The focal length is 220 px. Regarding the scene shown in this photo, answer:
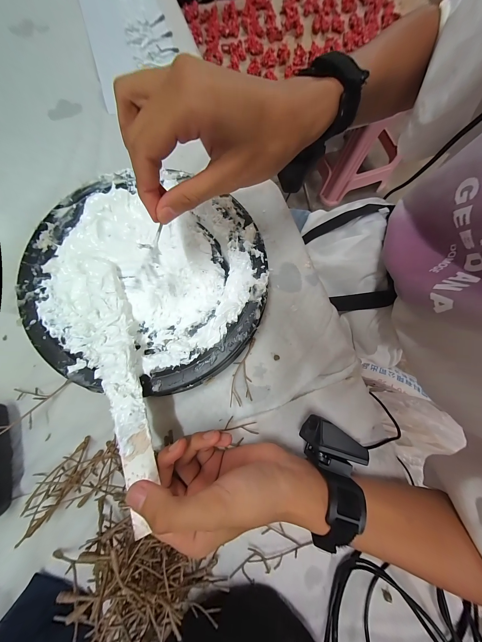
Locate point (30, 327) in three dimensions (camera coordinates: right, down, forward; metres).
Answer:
(-0.224, 0.006, 0.230)

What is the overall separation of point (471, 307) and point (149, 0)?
761 millimetres

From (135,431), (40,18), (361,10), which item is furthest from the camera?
(361,10)

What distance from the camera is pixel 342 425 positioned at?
0.844 ft

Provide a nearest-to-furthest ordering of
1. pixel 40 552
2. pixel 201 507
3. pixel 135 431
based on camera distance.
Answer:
pixel 201 507
pixel 135 431
pixel 40 552

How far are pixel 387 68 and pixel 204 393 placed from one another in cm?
40.1

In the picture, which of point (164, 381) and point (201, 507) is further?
point (164, 381)

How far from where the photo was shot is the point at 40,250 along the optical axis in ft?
0.802

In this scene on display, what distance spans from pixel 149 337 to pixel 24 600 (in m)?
0.259

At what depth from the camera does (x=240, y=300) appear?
0.240 metres

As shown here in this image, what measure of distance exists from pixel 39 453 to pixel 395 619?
0.414 m

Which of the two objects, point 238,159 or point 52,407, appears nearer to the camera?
point 238,159

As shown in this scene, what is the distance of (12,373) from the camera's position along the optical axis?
253 millimetres

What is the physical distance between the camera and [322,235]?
1.311ft

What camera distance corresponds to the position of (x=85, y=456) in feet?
0.775

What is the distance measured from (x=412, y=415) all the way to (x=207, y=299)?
56.9cm

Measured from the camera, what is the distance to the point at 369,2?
0.724 m

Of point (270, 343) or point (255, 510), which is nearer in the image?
point (255, 510)

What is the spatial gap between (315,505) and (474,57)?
1.312 feet

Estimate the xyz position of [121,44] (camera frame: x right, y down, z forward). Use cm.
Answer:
(-21.9, -50.7, 39.7)

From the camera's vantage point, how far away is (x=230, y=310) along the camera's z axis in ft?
0.779

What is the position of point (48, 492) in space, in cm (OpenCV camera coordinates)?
(-19.0, 17.0, 21.5)

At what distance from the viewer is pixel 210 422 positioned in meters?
0.252
